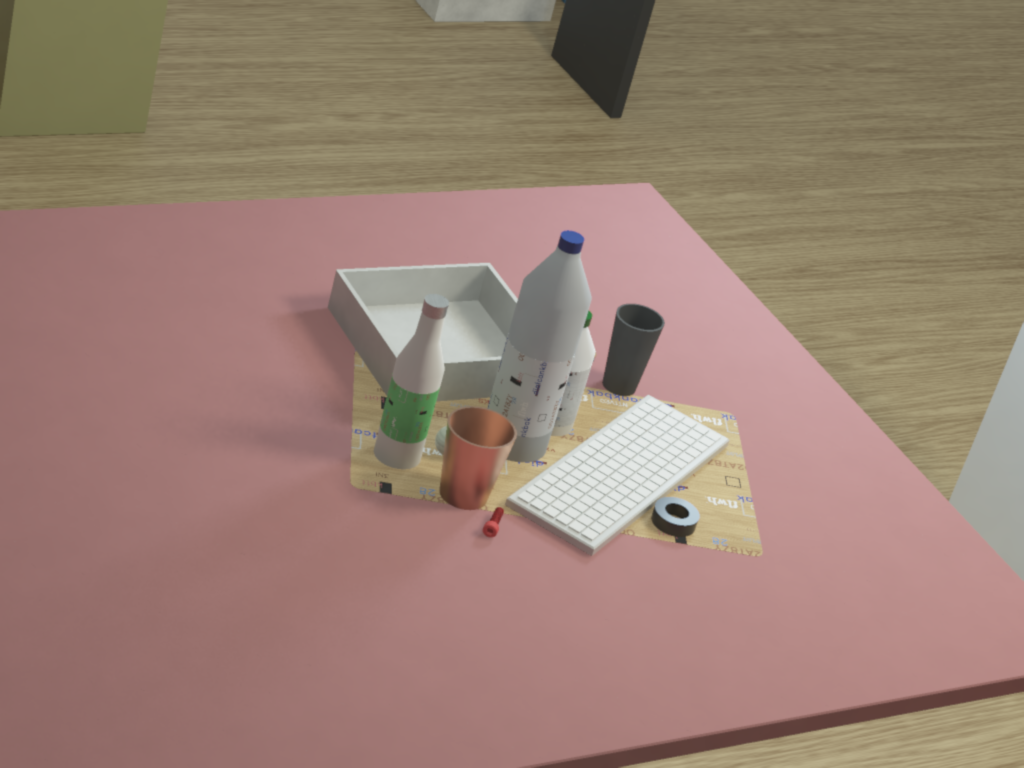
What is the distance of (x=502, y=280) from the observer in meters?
3.279

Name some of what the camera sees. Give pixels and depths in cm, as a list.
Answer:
- bottle (542, 347): 293.9 cm
- cup (631, 347): 317.1 cm

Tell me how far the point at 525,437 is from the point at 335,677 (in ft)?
1.711

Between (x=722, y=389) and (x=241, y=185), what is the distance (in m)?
2.014

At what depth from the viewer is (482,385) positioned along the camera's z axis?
3.123m

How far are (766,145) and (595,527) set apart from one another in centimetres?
305.1

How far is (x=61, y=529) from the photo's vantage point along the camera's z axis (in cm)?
270.7

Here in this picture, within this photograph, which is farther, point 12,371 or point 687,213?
point 687,213

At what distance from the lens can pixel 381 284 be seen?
3.241 m

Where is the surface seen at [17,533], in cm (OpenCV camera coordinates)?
(-55.6, 16.8, 268.3)

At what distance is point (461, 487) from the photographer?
2.899 metres

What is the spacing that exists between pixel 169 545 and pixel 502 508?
42.5cm

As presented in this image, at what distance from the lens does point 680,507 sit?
300.8 cm

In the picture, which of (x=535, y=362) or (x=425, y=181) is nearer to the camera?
(x=535, y=362)

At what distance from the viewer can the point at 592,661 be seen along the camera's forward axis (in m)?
2.735

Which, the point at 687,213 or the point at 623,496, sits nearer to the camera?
the point at 623,496

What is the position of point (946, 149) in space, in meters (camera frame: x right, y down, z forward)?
(1.103, -0.595, 6.064)

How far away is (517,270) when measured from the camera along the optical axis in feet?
11.276
